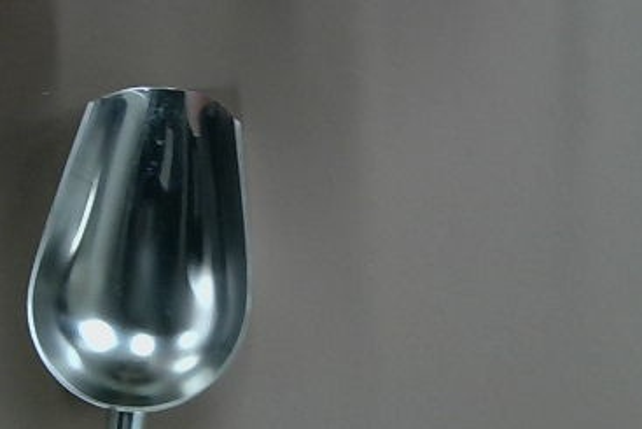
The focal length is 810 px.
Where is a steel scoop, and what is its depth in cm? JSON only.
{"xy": [139, 293], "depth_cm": 36.8}
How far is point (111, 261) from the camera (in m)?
0.367
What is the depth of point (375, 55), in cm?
38.2
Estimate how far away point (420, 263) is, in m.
0.390
